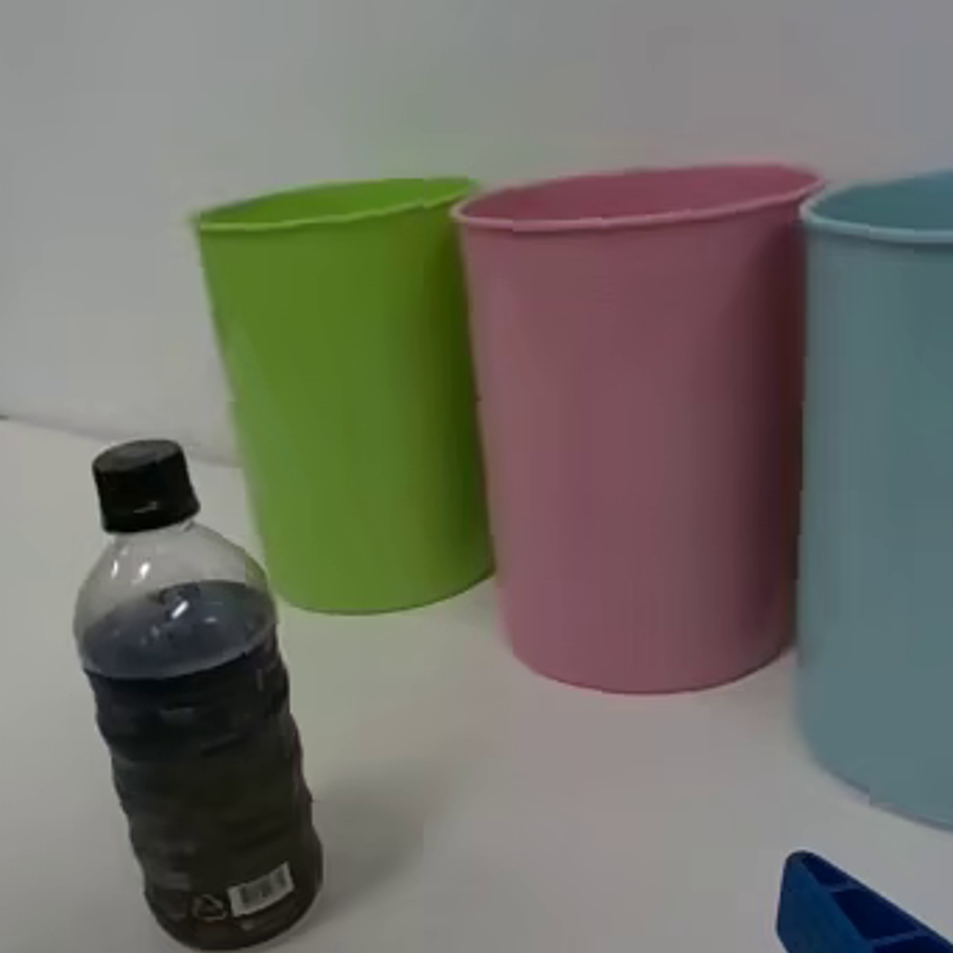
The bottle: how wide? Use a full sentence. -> Measured across, the bottle comes to 0.066 metres.
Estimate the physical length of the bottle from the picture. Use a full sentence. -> In real life, the bottle is about 0.186 metres long.
